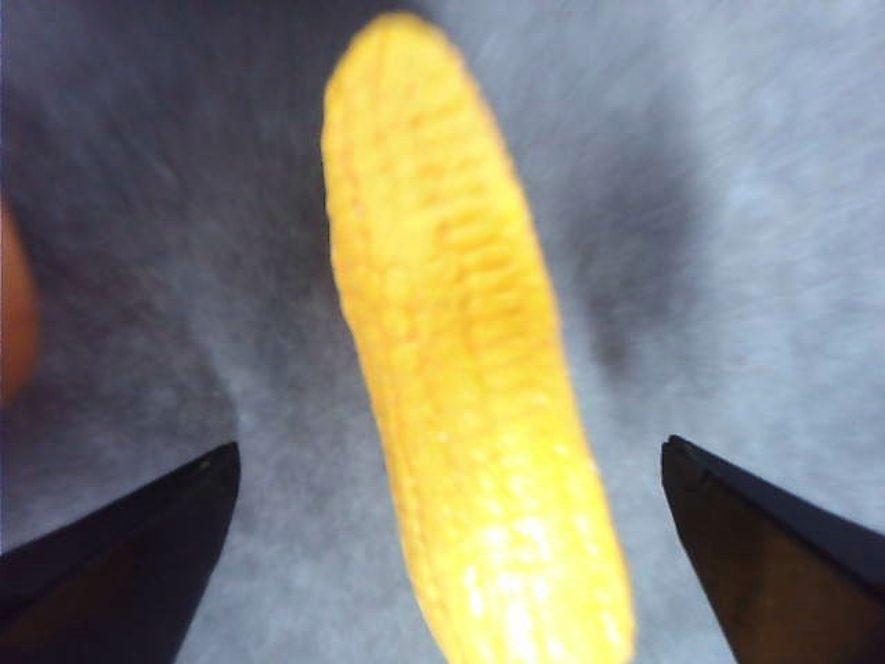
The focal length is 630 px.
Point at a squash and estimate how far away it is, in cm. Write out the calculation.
Pixel: (463, 374)
Edge pixels: (364, 376), (558, 325)
Size in pixels = √((558 − 364)² + (376 − 325)²) = 201 px
Real size ≈ 3.8 cm
Distance = focal length × real size ÷ size in pixels = 630 × 3.8 ÷ 201 = 11.9 cm
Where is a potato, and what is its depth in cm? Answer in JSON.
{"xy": [11, 303], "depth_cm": 9.9}
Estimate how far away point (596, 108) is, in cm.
14.6
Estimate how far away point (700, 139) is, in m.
0.151
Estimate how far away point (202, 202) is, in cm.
13.4
